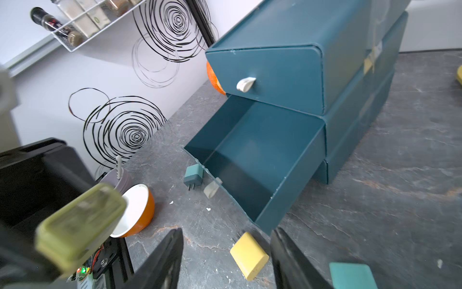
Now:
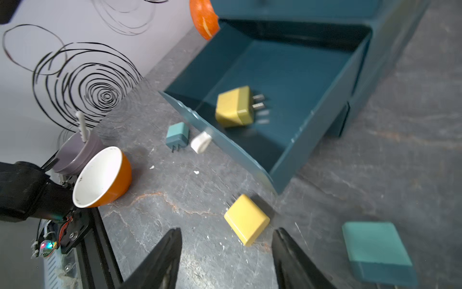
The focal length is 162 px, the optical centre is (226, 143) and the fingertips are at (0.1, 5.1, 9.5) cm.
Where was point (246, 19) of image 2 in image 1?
[244, 98]
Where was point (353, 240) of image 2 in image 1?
[336, 279]
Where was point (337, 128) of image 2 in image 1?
[324, 178]
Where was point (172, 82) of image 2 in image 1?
[191, 140]
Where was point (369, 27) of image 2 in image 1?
[322, 119]
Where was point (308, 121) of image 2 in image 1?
[282, 183]
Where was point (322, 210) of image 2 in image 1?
[314, 250]
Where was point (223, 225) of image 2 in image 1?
[229, 260]
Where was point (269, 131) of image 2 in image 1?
[264, 180]
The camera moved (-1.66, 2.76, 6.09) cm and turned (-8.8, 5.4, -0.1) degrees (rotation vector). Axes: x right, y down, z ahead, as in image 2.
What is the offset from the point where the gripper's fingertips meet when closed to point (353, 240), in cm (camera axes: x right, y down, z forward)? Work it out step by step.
Match in image 1: (336, 279)
Lens distortion: small
Without the rotation = (336, 279) rotated by (8.8, -5.4, 0.1) degrees = (305, 236)
Shift in x = 305 - 353 = -48 px
Pixels from centre = 305 - 226 = 79 px
Depth = (focal length * move right - pixels from centre * move ahead) / shift = (162 * (-1.66) - 79 * 6.09) / (-48) = (-268.92 - 481.11) / (-48) = -750.03 / (-48) = 15.6 cm
Right of the camera ~ 12.3 cm
Down from the camera ~ 8.7 cm
From the fingertips = (right, down, depth) - fingertips = (12.3, 8.7, 15.6) - (0.1, 5.1, 9.5) = (12.2, 3.6, 6.1) cm
If I closed now, would that point be between the fingertips? no
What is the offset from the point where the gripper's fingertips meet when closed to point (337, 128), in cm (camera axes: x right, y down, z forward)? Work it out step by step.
Match in image 1: (324, 178)
Lens distortion: small
Without the rotation = (324, 178) rotated by (8.8, -5.4, 0.1) degrees = (302, 152)
Shift in x = 302 - 337 = -35 px
Pixels from centre = 302 - 226 = 76 px
Depth = (focal length * move right - pixels from centre * move ahead) / shift = (162 * (-1.66) - 76 * 6.09) / (-35) = (-268.92 - 462.84) / (-35) = -731.76 / (-35) = 20.9 cm
Right of the camera ~ 14.5 cm
Down from the camera ~ -1.8 cm
From the fingertips = (right, down, depth) - fingertips = (14.5, -1.8, 20.9) - (0.1, 5.1, 9.5) = (14.4, -6.9, 11.4) cm
If I closed now, would that point be between the fingertips? no
